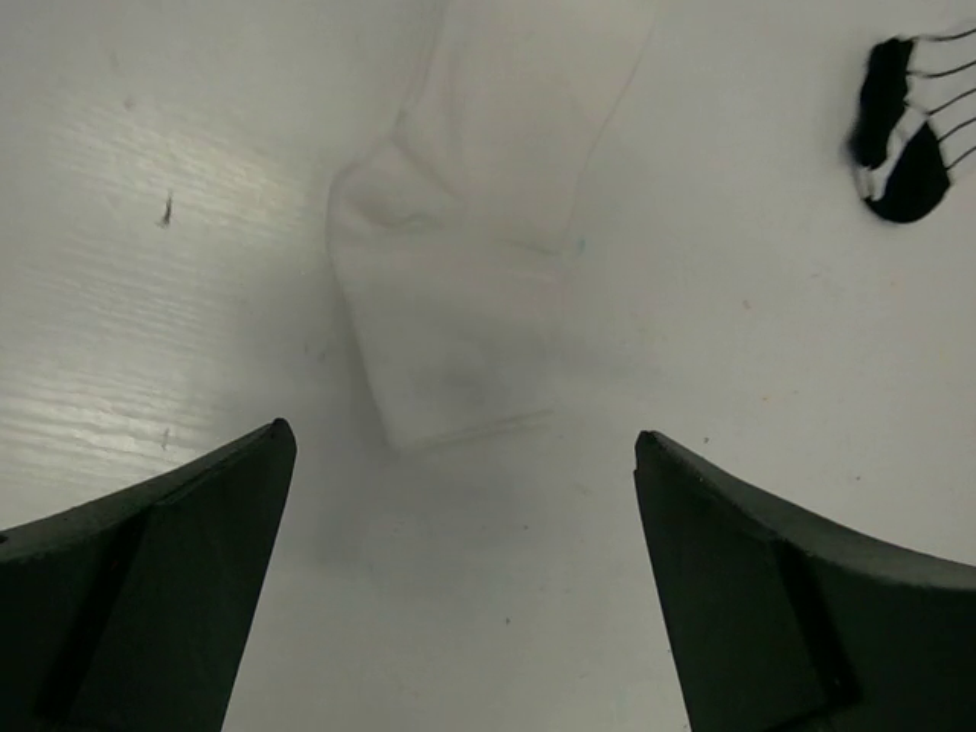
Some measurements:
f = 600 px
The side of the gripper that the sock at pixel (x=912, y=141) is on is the right.
